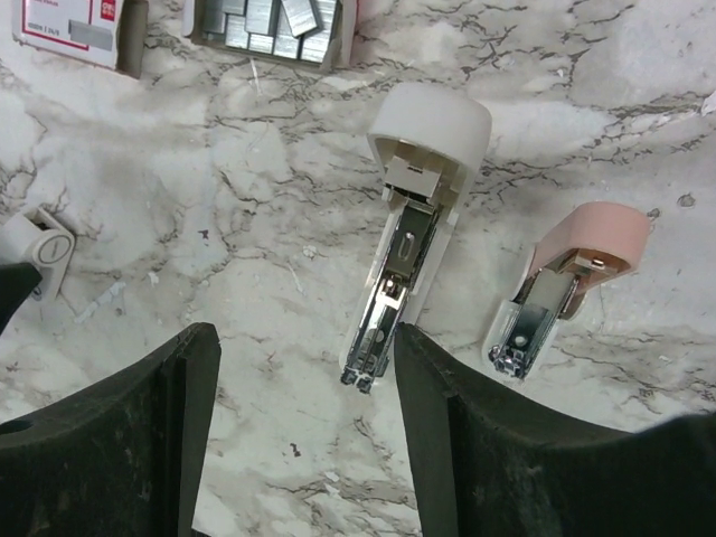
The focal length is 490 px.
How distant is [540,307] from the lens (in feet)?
0.691

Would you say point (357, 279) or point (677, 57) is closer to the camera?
point (677, 57)

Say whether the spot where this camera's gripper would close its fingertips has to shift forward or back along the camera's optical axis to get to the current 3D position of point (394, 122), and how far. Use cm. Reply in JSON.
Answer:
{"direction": "back", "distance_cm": 2.7}

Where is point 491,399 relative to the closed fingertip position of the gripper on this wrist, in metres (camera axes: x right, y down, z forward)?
(0.040, 0.003, -0.061)

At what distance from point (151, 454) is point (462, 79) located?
190mm

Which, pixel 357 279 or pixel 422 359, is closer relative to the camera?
pixel 422 359

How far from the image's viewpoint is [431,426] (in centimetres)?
9.8

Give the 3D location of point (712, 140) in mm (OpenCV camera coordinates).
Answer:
(137, -50, 197)

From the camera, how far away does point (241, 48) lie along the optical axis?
0.743 ft

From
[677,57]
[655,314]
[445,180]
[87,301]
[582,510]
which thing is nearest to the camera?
[582,510]

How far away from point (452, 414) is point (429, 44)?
17.8 centimetres

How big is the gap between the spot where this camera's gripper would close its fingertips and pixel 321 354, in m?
0.119

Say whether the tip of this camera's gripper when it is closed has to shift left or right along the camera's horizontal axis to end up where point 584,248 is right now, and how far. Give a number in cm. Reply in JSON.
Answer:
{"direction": "right", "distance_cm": 8.5}

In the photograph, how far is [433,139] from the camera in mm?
120

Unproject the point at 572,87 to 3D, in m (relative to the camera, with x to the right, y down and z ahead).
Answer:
(0.087, -0.074, 0.204)

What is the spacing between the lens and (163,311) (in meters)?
0.283

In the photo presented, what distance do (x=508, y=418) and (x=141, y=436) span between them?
0.206ft

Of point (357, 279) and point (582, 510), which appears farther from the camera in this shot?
point (357, 279)

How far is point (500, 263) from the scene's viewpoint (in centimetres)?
22.9

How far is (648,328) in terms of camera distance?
0.221m

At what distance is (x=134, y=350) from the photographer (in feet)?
0.974

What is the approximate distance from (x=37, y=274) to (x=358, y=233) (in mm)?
187

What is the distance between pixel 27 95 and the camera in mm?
269

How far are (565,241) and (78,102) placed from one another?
0.259 metres

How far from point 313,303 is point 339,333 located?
0.069ft

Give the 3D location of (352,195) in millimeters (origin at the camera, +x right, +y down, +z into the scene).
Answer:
(-3, -35, 237)

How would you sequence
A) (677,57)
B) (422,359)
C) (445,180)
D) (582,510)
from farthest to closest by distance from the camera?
(677,57) > (445,180) > (422,359) > (582,510)
